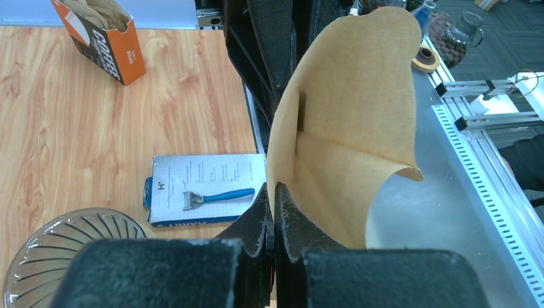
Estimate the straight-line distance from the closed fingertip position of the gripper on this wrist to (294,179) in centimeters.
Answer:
1.4

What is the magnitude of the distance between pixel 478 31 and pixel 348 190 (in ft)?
4.127

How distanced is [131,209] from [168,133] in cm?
15.5

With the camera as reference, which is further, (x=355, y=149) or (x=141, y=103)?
(x=141, y=103)

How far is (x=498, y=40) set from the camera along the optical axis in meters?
2.543

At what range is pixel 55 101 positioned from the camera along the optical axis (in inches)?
20.11

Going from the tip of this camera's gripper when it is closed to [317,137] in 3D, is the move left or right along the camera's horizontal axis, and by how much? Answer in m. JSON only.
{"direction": "right", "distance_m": 0.023}

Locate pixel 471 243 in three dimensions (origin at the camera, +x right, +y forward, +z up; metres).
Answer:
(0.388, 0.547, -0.173)

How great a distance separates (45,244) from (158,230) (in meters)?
0.203

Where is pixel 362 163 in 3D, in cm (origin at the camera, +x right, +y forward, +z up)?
(4.2, 13.6, -0.4)

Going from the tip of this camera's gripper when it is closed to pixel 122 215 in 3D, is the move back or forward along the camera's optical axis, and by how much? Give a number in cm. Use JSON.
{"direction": "forward", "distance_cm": 11.2}

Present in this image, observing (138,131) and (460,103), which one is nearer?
(138,131)

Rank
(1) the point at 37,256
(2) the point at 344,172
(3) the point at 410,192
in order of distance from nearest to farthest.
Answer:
1. (2) the point at 344,172
2. (1) the point at 37,256
3. (3) the point at 410,192

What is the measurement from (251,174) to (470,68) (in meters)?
2.524

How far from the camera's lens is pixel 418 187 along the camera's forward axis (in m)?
0.583

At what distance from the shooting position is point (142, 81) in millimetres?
568

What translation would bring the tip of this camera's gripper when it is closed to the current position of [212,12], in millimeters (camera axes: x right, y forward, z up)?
(-36, 10, 101)

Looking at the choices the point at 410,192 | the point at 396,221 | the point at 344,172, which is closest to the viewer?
the point at 344,172

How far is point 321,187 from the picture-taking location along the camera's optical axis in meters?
0.148

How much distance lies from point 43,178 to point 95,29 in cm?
25.9

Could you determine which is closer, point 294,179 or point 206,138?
point 294,179

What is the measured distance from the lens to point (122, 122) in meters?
0.519

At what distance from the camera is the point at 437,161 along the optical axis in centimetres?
62.6

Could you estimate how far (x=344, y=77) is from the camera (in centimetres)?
13.2

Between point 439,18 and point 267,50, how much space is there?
120.1 centimetres

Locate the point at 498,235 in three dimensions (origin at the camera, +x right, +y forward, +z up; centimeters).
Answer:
(45.8, 56.8, -16.3)

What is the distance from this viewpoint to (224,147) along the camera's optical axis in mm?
537
